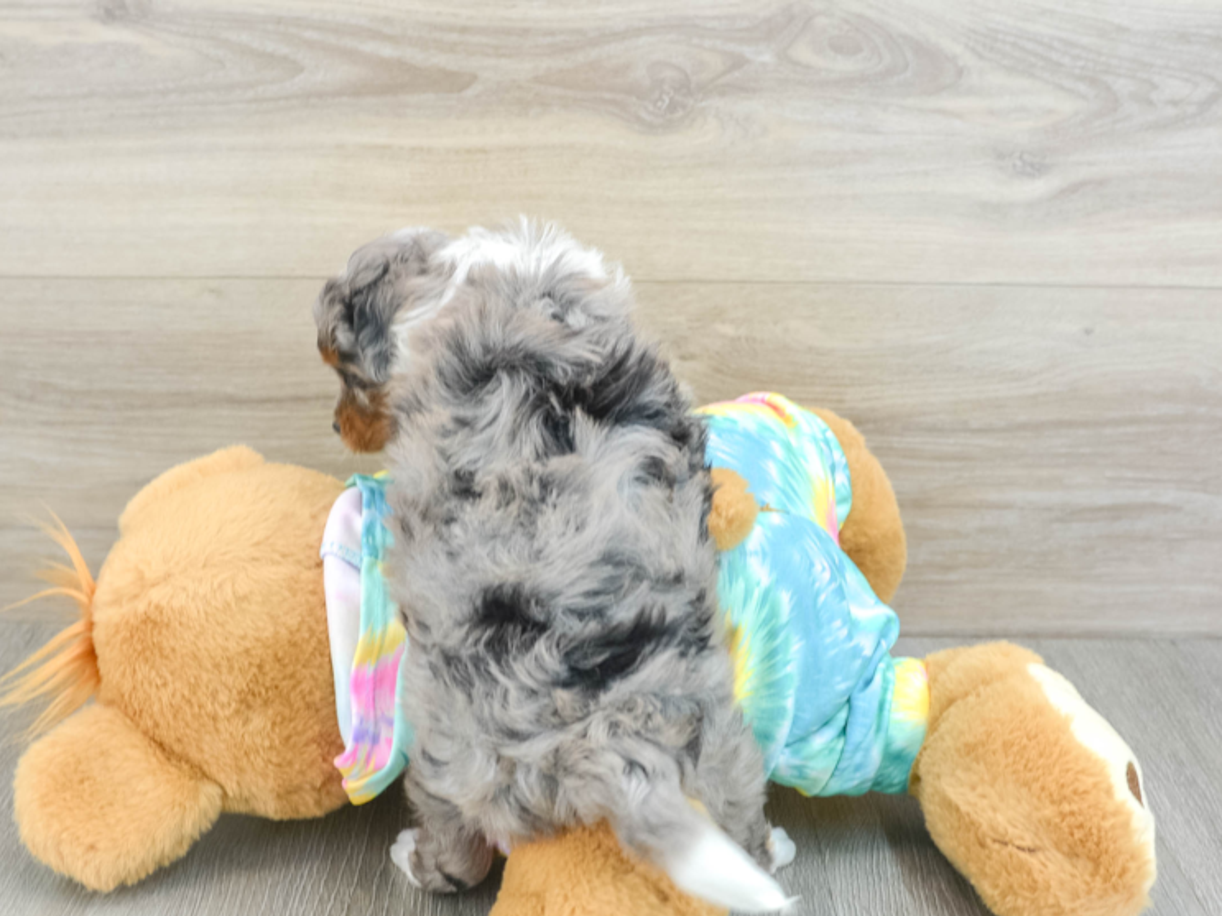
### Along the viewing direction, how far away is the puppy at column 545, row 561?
0.486 m.

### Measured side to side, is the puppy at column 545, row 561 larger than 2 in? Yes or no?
Yes.

